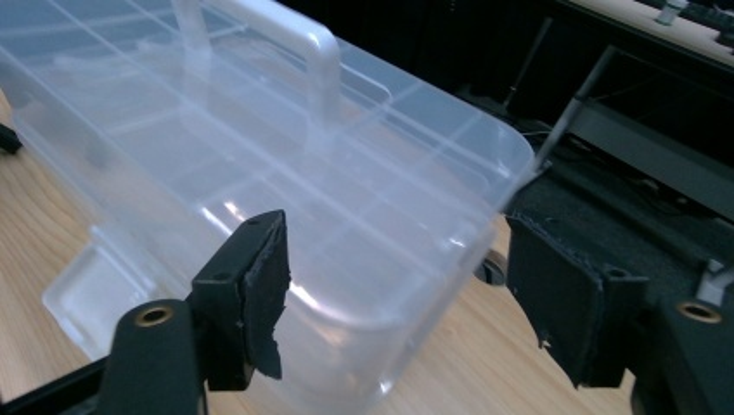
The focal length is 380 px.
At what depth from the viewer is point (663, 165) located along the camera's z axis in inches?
52.96

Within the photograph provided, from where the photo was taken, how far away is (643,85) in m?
1.47

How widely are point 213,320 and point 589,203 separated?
1827 mm

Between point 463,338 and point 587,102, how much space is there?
143.4cm

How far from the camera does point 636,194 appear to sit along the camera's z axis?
1708 millimetres

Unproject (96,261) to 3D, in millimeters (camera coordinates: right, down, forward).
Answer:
(-221, 44, 306)

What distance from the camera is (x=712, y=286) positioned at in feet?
4.37

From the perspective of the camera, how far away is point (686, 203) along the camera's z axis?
1.65 m

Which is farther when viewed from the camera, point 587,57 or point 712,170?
point 587,57

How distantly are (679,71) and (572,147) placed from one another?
1.11 meters

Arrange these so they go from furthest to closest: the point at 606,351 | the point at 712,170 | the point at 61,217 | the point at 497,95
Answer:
the point at 497,95, the point at 712,170, the point at 61,217, the point at 606,351

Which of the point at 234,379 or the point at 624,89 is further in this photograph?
the point at 624,89

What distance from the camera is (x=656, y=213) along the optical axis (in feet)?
5.36

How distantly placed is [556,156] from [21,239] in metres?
1.95

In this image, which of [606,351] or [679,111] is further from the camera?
[679,111]

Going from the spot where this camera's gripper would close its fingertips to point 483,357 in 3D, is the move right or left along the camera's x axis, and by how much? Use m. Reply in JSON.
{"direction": "right", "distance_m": 0.091}

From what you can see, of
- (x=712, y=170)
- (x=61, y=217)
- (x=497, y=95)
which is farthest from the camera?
(x=497, y=95)

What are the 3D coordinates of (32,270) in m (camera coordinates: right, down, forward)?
(-0.264, 0.050, 0.296)

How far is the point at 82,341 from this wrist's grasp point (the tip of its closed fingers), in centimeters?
27.6

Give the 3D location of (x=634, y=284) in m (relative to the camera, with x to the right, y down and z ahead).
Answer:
(0.047, 0.013, 0.065)

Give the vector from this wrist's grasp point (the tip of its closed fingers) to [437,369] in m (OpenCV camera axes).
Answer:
(0.048, 0.123, 0.189)

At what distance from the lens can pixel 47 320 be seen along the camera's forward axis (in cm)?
27.2

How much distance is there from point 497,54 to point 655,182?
0.96m

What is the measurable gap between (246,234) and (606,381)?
0.08 m

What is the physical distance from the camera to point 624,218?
1.57 metres

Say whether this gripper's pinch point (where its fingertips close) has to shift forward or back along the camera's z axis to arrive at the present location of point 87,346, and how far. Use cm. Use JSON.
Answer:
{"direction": "forward", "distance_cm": 15.2}

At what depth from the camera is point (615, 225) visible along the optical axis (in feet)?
5.04
